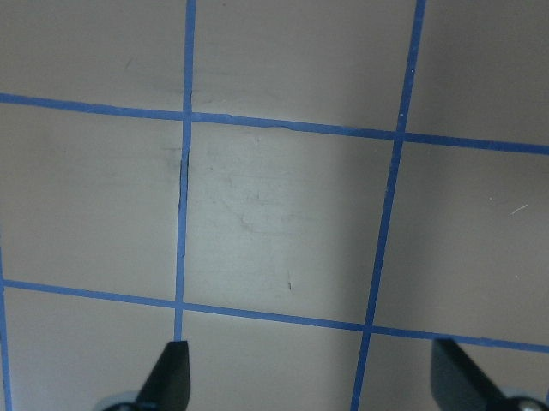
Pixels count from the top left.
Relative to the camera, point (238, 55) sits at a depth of 0.434 m.
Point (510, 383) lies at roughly 0.498 m from the camera.
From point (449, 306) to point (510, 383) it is 0.134 m.
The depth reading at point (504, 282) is 0.469 m.
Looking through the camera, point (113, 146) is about 0.468 m away.
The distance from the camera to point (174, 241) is 0.489 m.
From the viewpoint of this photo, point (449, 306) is 0.482 m away.
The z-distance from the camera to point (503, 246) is 0.460 m.
